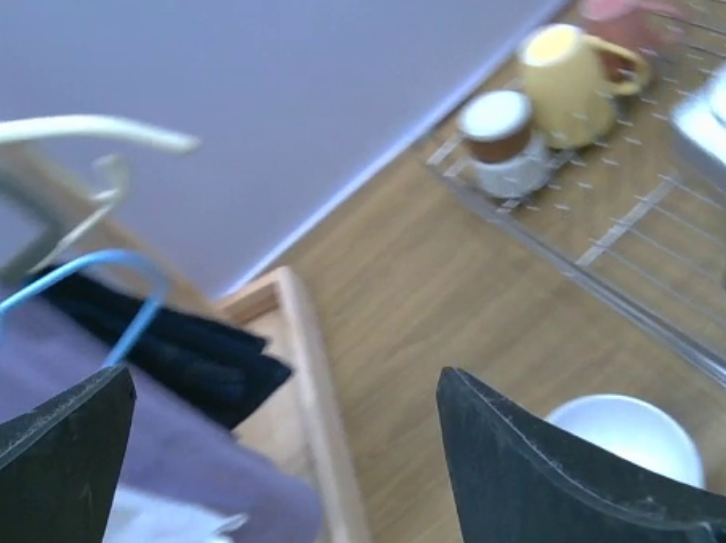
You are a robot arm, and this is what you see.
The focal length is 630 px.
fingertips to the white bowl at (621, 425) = 436 mm
